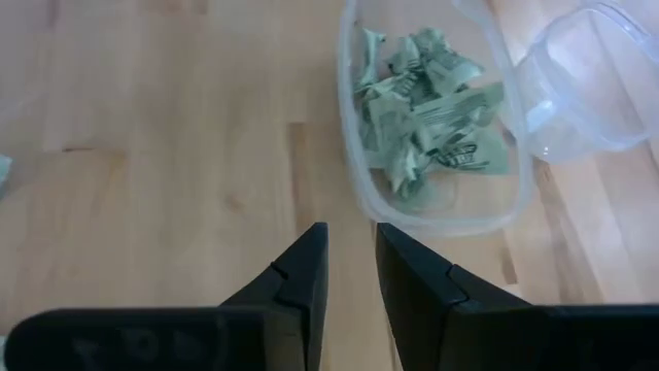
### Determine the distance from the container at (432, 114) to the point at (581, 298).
148 millimetres.

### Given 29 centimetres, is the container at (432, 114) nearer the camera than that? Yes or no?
Yes.

